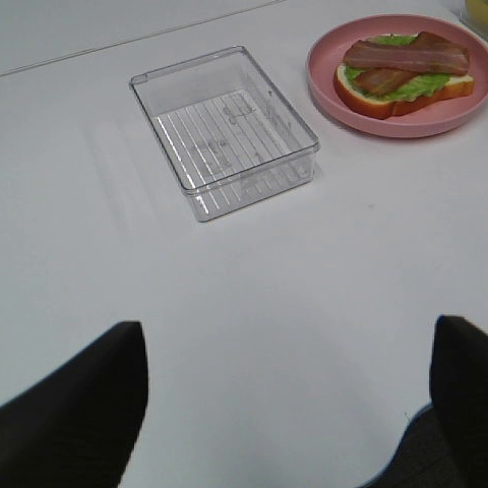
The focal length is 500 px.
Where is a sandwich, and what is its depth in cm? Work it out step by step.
Pixel: (391, 75)
Endpoints: (335, 86), (468, 60)
Span in the image = √((468 − 335)² + (86 − 60)²) = 136 px
Physical span ≈ 15.0 cm
Depth = focal length × physical span ÷ span in the image = 500 × 15.0 ÷ 136 = 55.1 cm
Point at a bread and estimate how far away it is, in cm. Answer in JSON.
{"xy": [375, 107], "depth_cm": 53.5}
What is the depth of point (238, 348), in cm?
38.4
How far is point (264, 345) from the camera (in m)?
0.385
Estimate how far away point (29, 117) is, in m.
0.575
